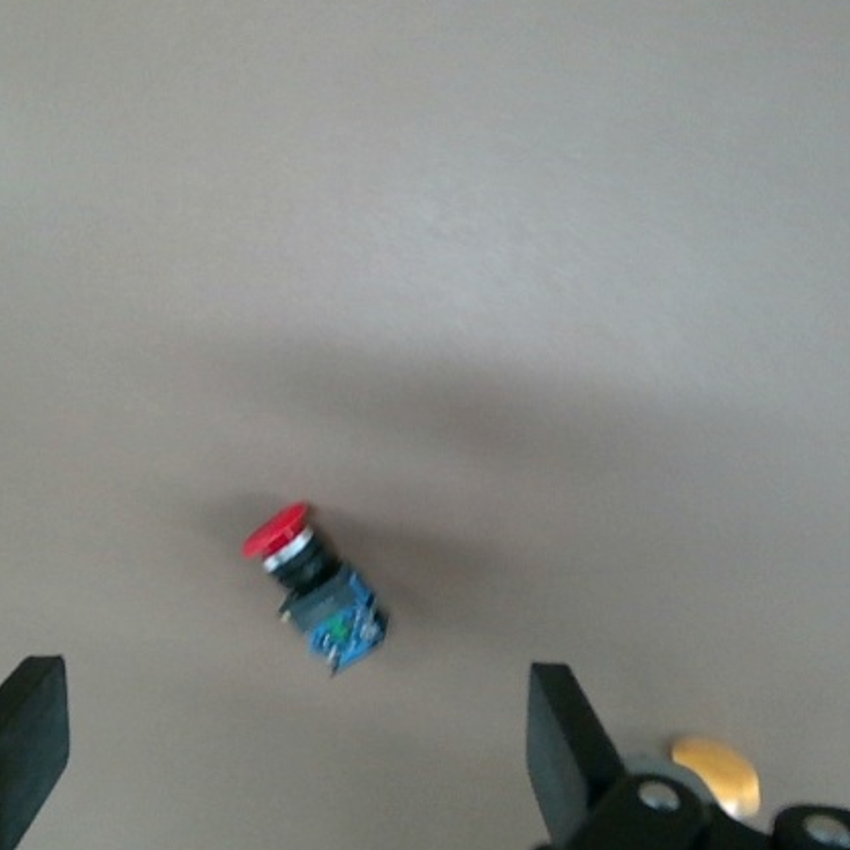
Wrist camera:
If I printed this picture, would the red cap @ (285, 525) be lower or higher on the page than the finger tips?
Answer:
higher
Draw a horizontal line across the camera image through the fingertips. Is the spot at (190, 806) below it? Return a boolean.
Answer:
true
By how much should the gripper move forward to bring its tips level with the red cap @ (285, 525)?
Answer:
8.5 in
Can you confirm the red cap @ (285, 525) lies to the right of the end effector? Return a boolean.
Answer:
false
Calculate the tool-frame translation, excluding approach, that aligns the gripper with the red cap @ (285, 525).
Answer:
0.8 in left and 1.1 in down
